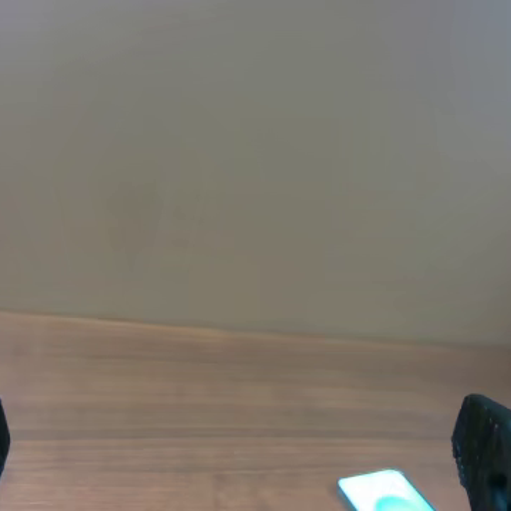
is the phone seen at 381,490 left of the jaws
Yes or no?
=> no
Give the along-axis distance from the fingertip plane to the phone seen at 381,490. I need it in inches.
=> 7.8 inches
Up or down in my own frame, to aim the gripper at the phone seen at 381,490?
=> down
